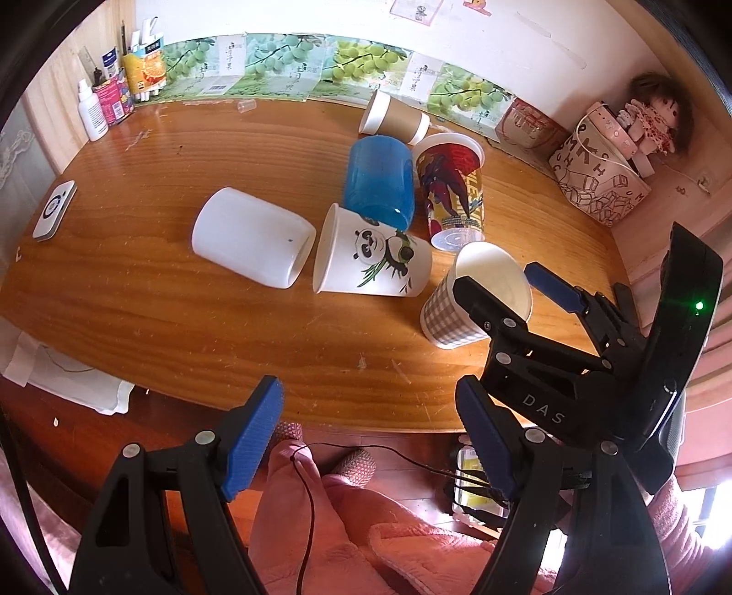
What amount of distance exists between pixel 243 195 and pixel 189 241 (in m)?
0.08

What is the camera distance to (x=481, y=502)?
0.68m

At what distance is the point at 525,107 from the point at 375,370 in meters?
0.57

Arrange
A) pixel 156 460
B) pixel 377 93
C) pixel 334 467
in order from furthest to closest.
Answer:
pixel 334 467
pixel 377 93
pixel 156 460

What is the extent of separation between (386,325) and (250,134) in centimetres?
30.9

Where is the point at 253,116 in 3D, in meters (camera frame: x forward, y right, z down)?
(0.322, -0.169, -0.281)

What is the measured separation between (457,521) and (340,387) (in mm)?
962

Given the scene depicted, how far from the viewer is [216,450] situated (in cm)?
6.9

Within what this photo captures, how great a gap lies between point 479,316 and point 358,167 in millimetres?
187

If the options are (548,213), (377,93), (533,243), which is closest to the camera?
(377,93)

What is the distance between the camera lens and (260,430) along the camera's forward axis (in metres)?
0.09

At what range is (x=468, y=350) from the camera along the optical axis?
0.26 metres

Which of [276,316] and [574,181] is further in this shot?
[574,181]

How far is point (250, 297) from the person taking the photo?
0.23 meters

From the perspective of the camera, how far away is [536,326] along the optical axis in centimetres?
29.0

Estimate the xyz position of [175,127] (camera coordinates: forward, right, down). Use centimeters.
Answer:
(28.8, -29.1, -27.2)

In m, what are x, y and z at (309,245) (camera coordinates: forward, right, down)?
(0.224, -0.048, -0.050)

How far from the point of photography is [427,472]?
0.87 metres

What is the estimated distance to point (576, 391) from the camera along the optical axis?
0.10m

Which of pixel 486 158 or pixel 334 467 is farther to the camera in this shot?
pixel 334 467

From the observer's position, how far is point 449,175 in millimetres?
256

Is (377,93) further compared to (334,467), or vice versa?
(334,467)

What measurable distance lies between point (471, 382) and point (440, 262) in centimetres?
20.2
